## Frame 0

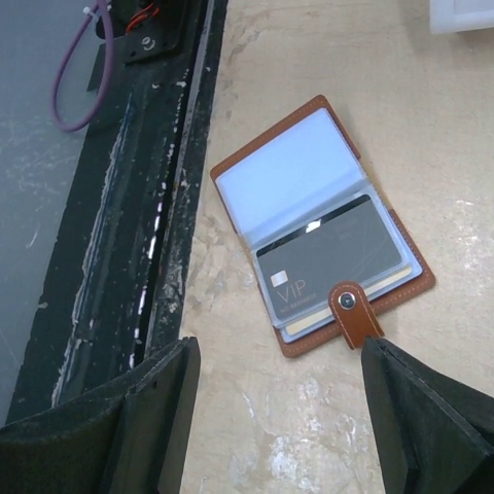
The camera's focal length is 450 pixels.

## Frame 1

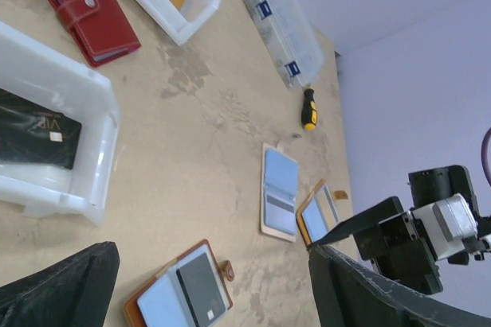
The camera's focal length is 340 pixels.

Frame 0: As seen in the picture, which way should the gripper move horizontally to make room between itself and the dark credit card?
left
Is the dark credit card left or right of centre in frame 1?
left
